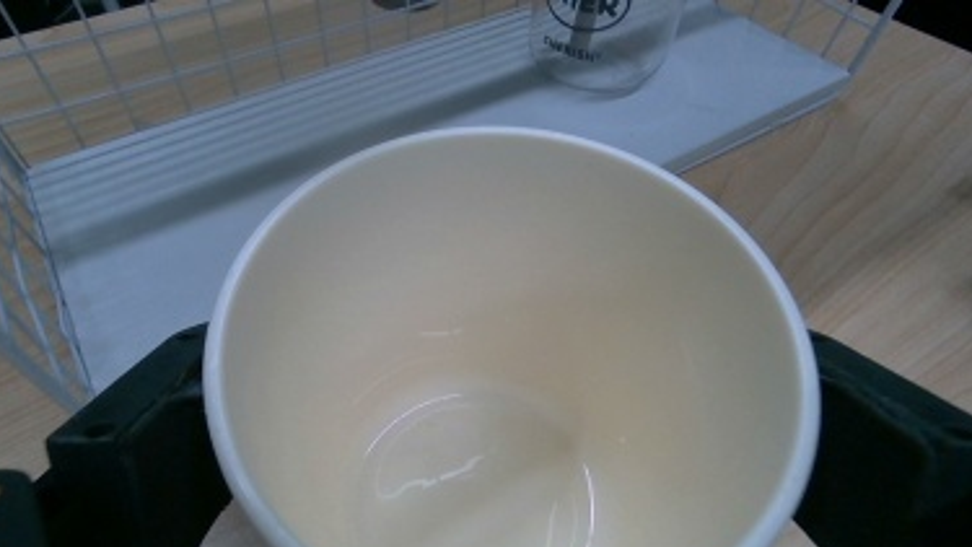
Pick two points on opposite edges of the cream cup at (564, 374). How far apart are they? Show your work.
True span ~ 7.7 cm
Edge pixels: (206, 374), (815, 374)
Apparent span = 815 - 206 = 609 px
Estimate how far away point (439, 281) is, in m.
0.116
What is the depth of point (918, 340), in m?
0.220
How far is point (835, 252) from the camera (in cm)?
24.8
